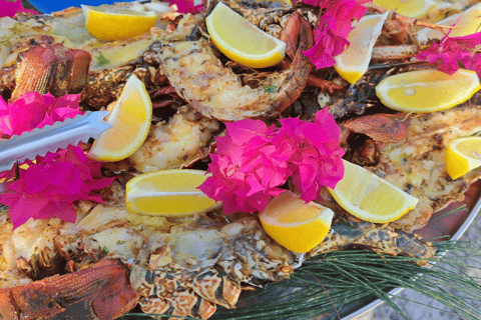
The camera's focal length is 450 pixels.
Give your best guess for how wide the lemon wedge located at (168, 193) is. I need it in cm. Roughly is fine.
3
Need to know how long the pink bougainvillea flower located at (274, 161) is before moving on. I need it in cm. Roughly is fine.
10
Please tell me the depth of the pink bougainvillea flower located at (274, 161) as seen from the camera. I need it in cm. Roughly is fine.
30
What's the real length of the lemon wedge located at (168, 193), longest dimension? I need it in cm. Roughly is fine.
7
